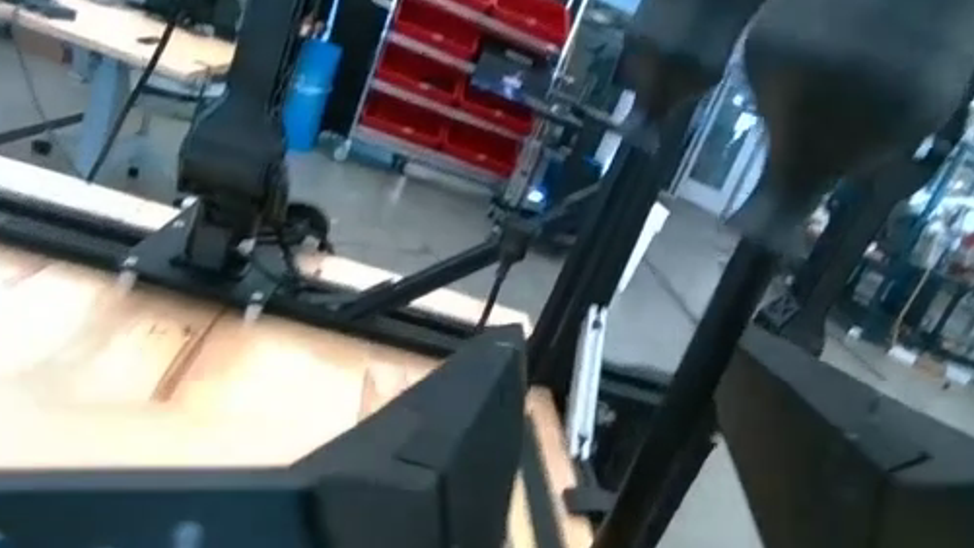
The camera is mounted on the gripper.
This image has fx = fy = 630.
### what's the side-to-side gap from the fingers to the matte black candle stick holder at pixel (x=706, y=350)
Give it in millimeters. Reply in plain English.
12 millimeters to the right.

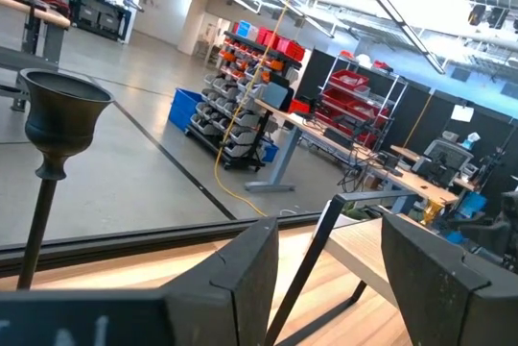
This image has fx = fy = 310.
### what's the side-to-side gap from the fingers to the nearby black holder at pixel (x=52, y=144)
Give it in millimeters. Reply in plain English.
118 millimeters to the left.

